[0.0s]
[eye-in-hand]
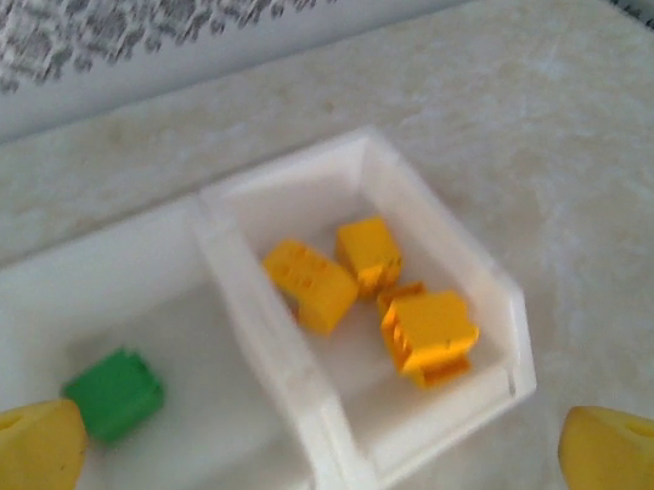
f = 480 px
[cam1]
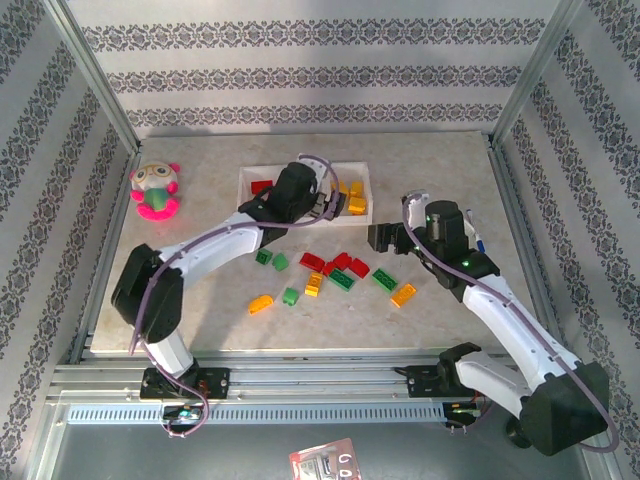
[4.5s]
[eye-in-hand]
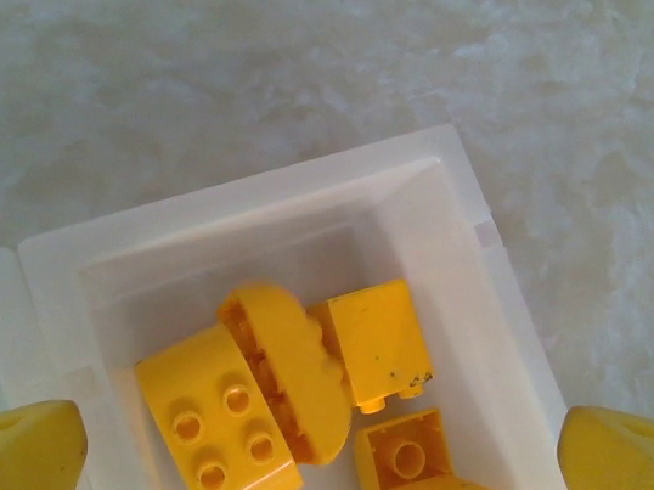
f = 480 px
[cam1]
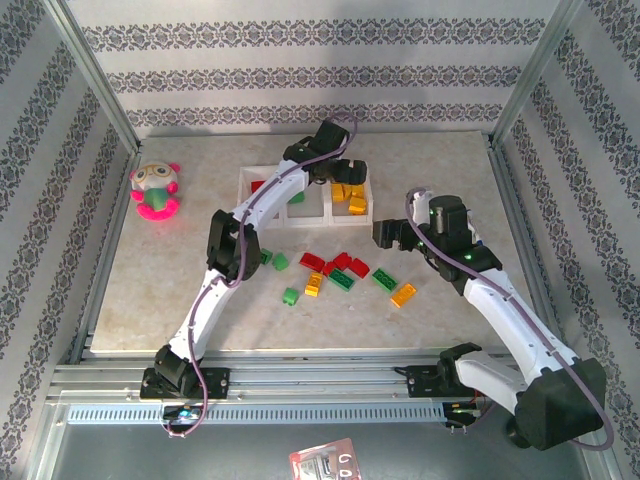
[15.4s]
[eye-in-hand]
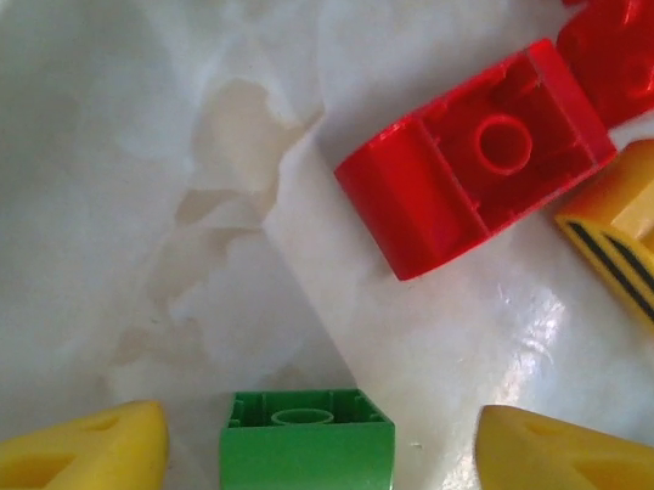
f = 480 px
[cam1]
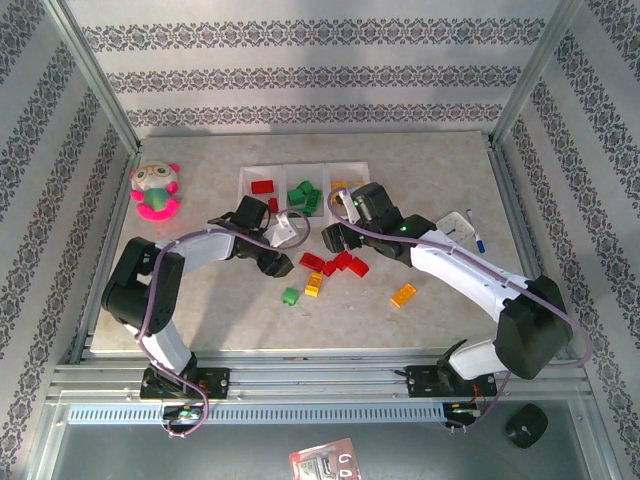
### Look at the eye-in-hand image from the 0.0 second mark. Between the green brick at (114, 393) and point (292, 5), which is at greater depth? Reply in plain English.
That would be point (292, 5).

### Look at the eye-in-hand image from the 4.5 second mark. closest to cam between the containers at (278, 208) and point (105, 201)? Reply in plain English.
The containers at (278, 208).

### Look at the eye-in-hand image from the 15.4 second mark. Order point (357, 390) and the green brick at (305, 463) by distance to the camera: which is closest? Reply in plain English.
The green brick at (305, 463) is closest.

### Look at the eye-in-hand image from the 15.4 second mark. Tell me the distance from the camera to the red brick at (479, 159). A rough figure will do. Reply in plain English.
10 cm, roughly.

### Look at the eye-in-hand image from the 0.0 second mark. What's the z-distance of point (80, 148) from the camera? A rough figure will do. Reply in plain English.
It's 40 cm away.

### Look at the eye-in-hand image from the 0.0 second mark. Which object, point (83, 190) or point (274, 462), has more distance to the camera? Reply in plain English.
Point (83, 190), by depth.

